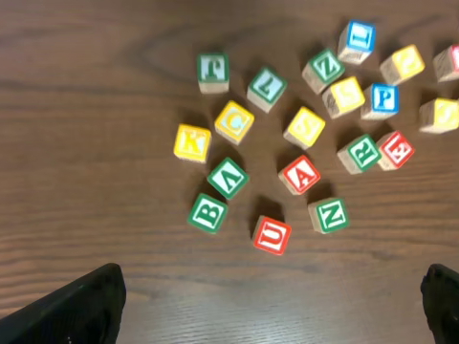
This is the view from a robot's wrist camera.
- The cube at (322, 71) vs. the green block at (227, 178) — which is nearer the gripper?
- the green block
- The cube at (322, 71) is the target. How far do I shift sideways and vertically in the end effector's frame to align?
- right by 5.4 cm, then up by 2.5 cm
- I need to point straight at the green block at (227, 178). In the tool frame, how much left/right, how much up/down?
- left by 4.2 cm, then down by 6.5 cm
